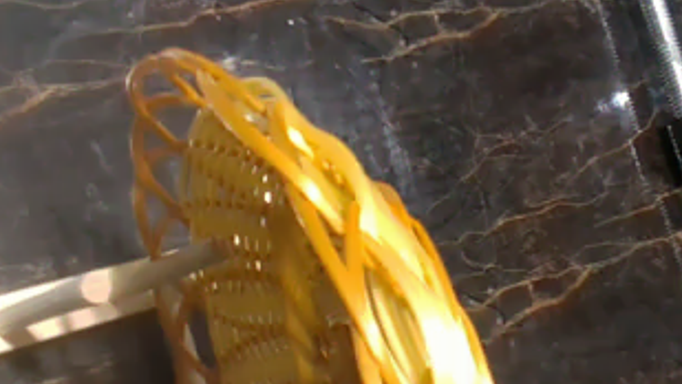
Depth estimate for the spot at [577, 217], please.
The distance between the lens and the spot at [577, 217] is 519 mm.

Depth estimate for the spot at [84, 279], please.
The distance between the lens and the spot at [84, 279] is 358 mm.

Depth estimate for the spot at [550, 239], please.
The distance between the lens and the spot at [550, 239] is 505 mm.

Depth estimate for the spot at [109, 334], please.
The distance between the lens and the spot at [109, 334] is 371 mm.

Depth estimate for the spot at [594, 166], please.
The distance between the lens and the spot at [594, 166] is 537 mm.

Depth estimate for the spot at [632, 312], please.
The distance between the lens and the spot at [632, 312] is 521 mm.

the camera and the spot at [34, 109] less than 260 mm apart?
No.

Roughly how far is the spot at [577, 217] from the spot at [550, 239] in the actual scene?
The Euclidean distance from the spot at [577, 217] to the spot at [550, 239] measures 24 mm.

